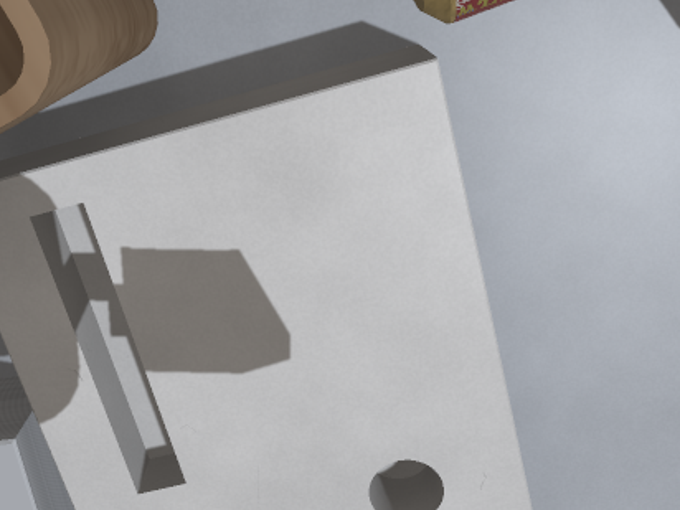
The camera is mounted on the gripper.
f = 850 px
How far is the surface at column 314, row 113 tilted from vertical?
~90°

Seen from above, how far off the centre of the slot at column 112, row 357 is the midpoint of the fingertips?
~0.030 meters

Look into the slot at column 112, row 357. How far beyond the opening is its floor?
~0.016 meters

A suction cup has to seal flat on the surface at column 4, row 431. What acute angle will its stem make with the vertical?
~89°

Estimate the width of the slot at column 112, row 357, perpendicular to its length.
~0.012 meters

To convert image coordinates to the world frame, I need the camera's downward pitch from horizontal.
~71°

